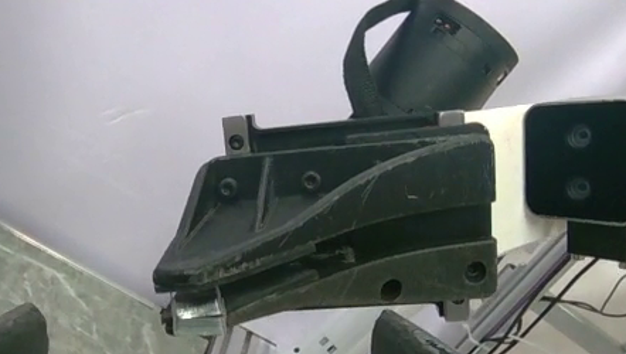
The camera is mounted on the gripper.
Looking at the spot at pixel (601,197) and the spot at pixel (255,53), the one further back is the spot at pixel (255,53).
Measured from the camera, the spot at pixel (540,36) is 77 centimetres away.
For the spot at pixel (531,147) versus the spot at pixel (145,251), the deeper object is the spot at pixel (145,251).
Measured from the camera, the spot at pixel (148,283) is 85 centimetres away.
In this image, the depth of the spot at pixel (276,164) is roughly 22 centimetres.
